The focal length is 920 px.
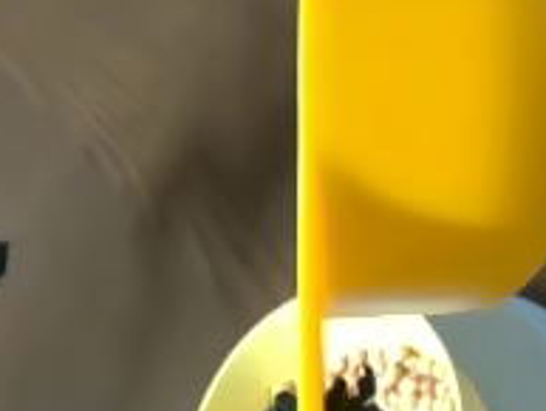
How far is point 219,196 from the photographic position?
555mm

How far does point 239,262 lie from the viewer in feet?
1.697

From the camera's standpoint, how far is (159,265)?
56.3 centimetres

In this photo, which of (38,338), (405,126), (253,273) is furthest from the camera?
(38,338)

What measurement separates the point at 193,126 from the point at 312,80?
0.525m

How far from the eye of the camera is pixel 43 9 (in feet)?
2.818

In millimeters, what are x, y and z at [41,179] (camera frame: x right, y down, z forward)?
(-178, -20, 710)

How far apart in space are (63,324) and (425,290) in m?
0.535

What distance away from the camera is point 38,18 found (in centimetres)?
86.2

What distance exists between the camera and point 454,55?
8.9 centimetres

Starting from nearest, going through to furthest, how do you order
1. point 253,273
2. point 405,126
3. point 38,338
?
point 405,126
point 253,273
point 38,338

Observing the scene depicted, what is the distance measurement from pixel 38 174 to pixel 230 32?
200 millimetres

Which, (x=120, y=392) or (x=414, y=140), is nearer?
(x=414, y=140)

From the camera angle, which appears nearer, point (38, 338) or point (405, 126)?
point (405, 126)

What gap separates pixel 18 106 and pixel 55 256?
20.9cm

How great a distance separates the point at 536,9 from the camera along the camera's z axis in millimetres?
92

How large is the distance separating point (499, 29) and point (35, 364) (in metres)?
0.554

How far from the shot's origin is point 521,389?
32.5 centimetres

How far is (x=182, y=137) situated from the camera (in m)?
0.611

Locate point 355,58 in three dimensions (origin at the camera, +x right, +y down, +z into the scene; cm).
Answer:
(0.8, -1.4, 8.8)

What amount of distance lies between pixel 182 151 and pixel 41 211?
147 mm

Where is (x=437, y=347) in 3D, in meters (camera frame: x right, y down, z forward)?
(0.055, 0.047, 0.310)
